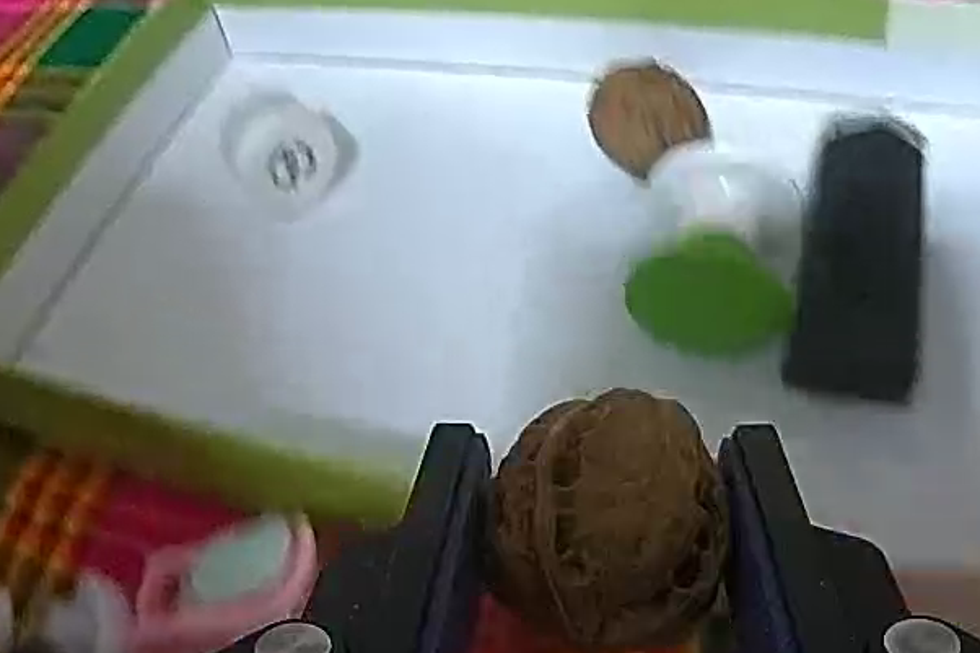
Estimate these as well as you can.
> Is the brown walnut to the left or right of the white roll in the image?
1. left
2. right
2
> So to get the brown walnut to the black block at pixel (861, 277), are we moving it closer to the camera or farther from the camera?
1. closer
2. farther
2
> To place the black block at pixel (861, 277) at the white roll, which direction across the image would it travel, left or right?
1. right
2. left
2
